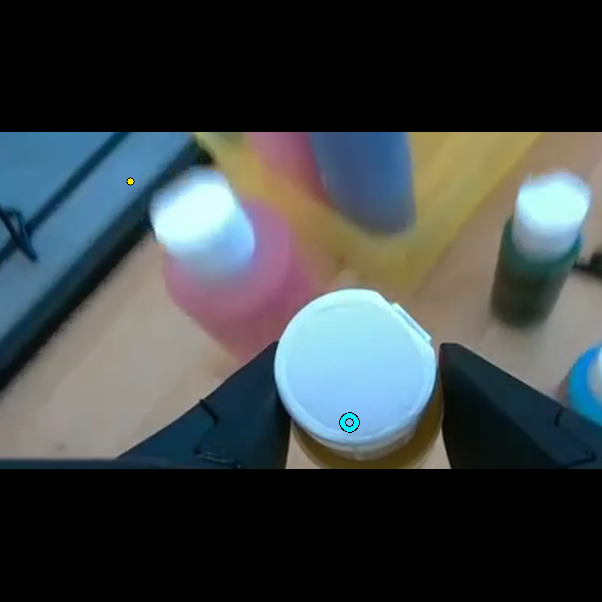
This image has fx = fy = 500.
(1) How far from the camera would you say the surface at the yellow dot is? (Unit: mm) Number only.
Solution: 1622
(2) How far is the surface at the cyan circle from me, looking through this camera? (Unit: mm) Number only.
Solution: 81
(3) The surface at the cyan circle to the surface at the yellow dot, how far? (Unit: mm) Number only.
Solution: 1693
